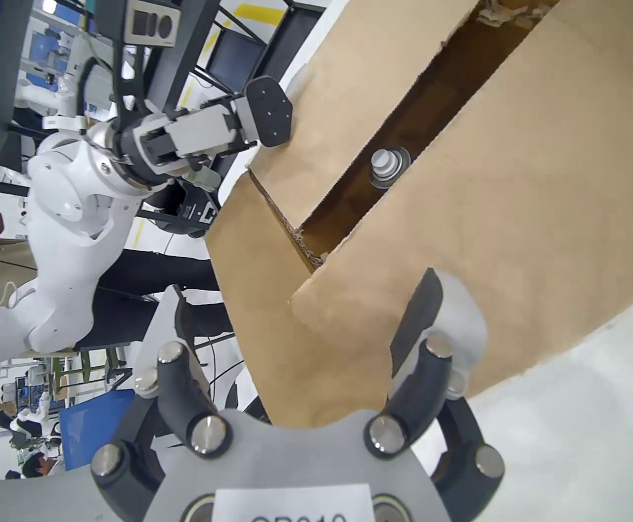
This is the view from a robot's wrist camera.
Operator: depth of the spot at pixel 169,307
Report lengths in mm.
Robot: The spot at pixel 169,307 lies at roughly 97 mm from the camera.
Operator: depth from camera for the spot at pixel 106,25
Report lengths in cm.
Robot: The camera sees the spot at pixel 106,25 at a depth of 15.6 cm.
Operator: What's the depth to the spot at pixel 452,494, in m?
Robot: In camera coordinates, the spot at pixel 452,494 has a depth of 0.053 m.
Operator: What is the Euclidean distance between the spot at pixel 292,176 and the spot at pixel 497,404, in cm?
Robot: The estimated distance from the spot at pixel 497,404 to the spot at pixel 292,176 is 32.8 cm.
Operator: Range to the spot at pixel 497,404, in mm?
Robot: Seen from the camera, the spot at pixel 497,404 lies at a depth of 246 mm.
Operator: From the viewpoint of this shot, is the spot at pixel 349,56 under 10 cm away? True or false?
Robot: false
